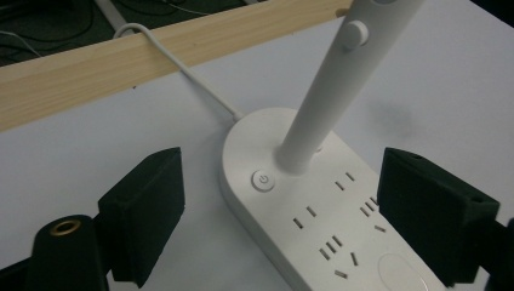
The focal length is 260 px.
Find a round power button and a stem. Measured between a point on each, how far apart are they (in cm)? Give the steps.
Round power button: pixel (262, 181), depth ≈ 17.7 cm
Stem: pixel (330, 85), depth ≈ 12.0 cm
Offset across the image ≈ 6.0 cm
Depth offset = 17.7 − 12.0 = 5.7 cm
Distance = √(offset across the image² + depth offset²) = √(6.0² + 5.7²) = 8.3 cm
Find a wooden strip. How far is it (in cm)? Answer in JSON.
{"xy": [121, 67], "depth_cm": 27.5}
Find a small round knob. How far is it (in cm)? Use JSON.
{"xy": [354, 35], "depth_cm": 9.7}
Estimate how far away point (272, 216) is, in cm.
16.9
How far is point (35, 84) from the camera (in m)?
0.247
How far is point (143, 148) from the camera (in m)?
0.208
